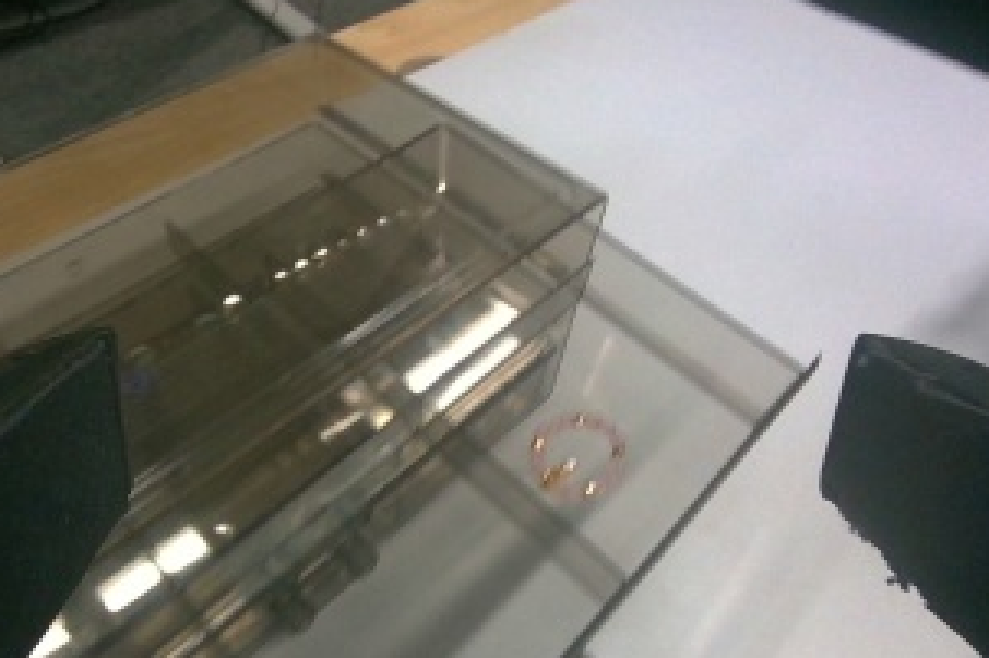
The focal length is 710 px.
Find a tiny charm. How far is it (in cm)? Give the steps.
Pixel: (581, 476)
Endpoints: (532, 456), (623, 456)
Size in the image = 623 − 532 = 91 px
Physical size ≈ 3.5 cm
Distance = focal length × physical size / size in the image = 710 × 3.5 / 91 = 27.3 cm
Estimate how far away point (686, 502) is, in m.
0.260
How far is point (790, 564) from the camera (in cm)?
24.7
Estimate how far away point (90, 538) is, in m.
0.081
